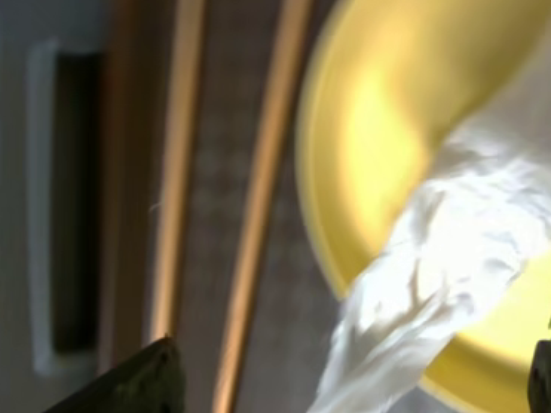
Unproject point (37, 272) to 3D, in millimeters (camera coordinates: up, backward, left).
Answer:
(-30, -236, 106)

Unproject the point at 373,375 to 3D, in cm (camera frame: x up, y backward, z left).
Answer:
(-5.4, -15.2, -3.2)

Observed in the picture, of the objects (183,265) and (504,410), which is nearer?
(504,410)

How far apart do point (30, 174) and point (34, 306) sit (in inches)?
2.34

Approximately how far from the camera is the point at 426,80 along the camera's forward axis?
16.9cm

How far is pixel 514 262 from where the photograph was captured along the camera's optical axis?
153 mm

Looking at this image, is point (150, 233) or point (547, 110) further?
point (150, 233)

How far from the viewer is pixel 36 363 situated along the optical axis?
0.24 m

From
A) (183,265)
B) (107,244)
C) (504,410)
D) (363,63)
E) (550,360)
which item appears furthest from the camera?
(107,244)

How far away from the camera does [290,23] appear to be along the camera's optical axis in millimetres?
201

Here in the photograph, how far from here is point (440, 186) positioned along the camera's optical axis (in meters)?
0.16

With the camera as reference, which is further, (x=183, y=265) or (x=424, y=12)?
(x=183, y=265)

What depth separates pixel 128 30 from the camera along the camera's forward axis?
0.24 m

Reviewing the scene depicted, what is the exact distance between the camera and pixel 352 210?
0.592 feet

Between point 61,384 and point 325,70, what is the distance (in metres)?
0.19

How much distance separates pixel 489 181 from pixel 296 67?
0.308ft

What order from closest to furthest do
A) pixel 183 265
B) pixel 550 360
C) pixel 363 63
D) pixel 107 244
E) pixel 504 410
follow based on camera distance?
pixel 550 360 → pixel 504 410 → pixel 363 63 → pixel 183 265 → pixel 107 244

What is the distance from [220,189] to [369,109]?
8.0 cm

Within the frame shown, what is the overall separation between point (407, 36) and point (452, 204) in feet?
0.21

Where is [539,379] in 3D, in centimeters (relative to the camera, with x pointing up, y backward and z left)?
(-3.1, -8.0, -4.7)

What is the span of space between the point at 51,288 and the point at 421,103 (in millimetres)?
188

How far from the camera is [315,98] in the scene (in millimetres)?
175

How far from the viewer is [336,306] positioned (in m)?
0.20
